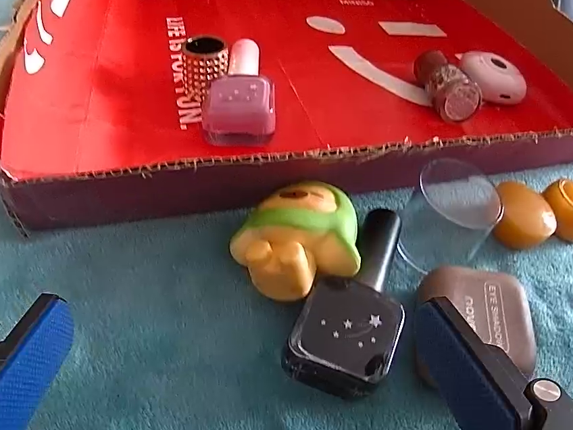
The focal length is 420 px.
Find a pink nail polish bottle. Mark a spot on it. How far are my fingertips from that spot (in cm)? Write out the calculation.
Where the fingertips would meet: at (240, 289), depth ≈ 13.1 cm
Pink nail polish bottle: at (238, 104), depth ≈ 19.6 cm
Ahead = object depth - fingertip depth = 19.6 - 13.1 = 6.5 cm
Right of the fingertips ≈ -0.1 cm
Down from the fingertips ≈ -7.1 cm
Straight-line distance = √(ahead² + right² + down²) = √(6.5² + (-0.1)² + (-7.1)²) = 9.6 cm
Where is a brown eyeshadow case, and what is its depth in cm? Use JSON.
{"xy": [490, 299], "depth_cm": 13.0}
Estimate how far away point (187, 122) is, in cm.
21.6
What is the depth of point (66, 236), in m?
0.16
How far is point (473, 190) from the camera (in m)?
0.15
